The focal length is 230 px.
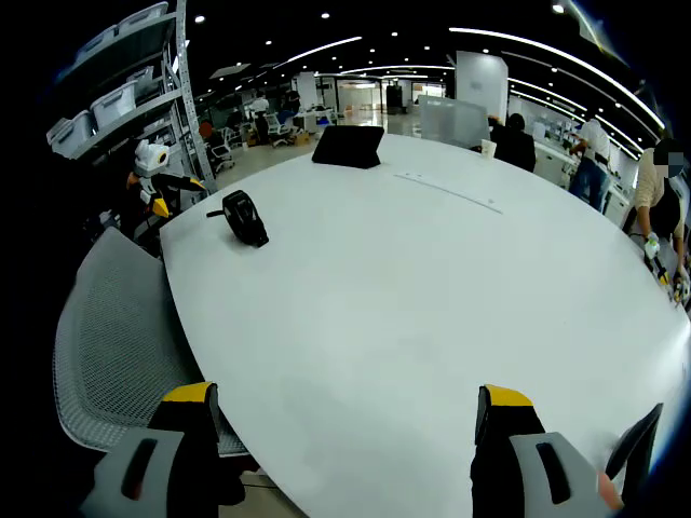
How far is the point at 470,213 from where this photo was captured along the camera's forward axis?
37.1 centimetres

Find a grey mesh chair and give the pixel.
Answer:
(109, 356)

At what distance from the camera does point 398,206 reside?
0.402 m

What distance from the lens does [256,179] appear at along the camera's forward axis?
2.167 ft

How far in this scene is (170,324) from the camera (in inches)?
10.58

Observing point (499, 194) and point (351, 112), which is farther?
point (351, 112)

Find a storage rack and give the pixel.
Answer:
(132, 114)

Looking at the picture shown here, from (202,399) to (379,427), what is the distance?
13.6 centimetres

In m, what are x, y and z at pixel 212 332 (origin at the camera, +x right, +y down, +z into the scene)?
(-0.167, 0.073, 0.238)

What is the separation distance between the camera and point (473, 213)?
37.2 centimetres

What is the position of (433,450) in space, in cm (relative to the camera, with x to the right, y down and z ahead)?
(6.8, 14.1, 13.2)

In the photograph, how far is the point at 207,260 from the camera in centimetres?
35.4

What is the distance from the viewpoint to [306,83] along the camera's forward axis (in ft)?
13.579

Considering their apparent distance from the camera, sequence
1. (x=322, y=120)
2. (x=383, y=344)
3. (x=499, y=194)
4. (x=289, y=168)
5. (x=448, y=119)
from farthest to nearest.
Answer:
(x=322, y=120)
(x=448, y=119)
(x=289, y=168)
(x=499, y=194)
(x=383, y=344)

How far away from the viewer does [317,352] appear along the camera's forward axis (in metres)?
0.210

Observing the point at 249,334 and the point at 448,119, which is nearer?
the point at 249,334

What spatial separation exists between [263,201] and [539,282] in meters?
0.567

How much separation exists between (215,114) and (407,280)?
20.192 ft

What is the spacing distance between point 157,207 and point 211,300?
0.250 m
